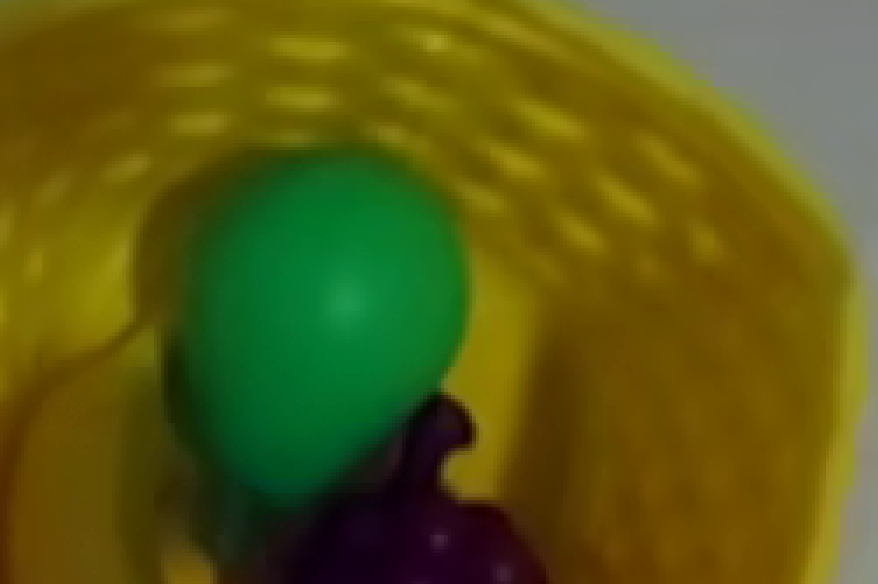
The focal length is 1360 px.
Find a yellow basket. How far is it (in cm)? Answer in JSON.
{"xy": [690, 166], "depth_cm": 25.9}
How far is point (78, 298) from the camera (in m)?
0.30
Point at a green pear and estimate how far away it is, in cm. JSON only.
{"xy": [320, 323], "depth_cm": 27.3}
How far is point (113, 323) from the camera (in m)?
0.30
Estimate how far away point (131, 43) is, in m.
0.26
